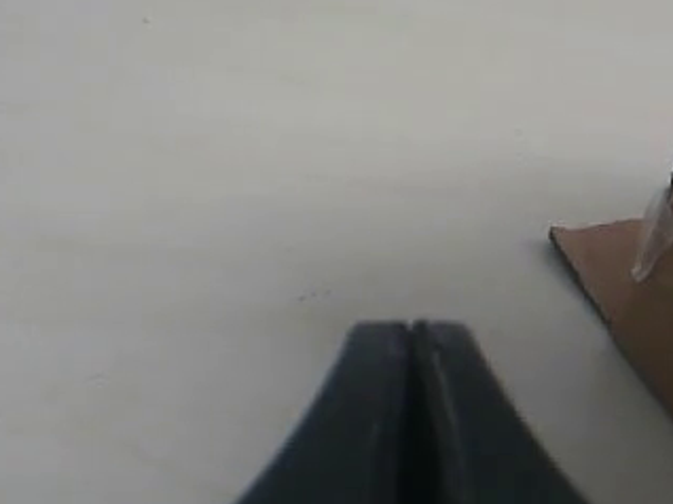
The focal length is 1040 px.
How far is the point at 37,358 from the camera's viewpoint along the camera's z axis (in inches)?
13.94

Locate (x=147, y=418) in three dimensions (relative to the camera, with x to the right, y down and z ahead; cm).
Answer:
(-5.9, 5.1, 34.0)

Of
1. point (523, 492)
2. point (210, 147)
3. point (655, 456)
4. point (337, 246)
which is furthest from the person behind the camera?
point (210, 147)

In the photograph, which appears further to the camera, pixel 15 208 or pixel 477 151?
pixel 477 151

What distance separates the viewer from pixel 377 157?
458 millimetres

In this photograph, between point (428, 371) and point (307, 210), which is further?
point (307, 210)

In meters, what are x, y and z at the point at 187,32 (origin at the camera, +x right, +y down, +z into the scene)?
(-0.075, -0.110, 0.519)

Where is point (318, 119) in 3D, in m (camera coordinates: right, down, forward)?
(-0.008, -0.060, 0.475)

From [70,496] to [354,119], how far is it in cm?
22.3

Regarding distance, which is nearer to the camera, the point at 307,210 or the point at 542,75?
the point at 307,210

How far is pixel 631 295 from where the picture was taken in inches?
14.59

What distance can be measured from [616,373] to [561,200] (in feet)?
0.32

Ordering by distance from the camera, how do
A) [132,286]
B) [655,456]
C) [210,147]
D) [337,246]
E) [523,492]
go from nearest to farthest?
1. [523,492]
2. [655,456]
3. [132,286]
4. [337,246]
5. [210,147]

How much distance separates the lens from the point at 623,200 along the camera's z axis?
45.4 cm

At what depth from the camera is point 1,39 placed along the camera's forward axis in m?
0.49

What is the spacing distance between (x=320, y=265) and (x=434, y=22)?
0.21 metres

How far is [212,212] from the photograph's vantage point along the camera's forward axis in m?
0.42

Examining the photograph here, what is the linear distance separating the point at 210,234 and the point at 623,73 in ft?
0.84

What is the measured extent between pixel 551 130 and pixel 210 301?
0.20 m

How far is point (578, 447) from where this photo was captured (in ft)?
1.15

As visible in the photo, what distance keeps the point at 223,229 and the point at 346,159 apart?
0.234 feet

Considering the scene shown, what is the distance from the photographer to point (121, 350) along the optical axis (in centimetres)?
36.0

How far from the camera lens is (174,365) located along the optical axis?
0.36 meters
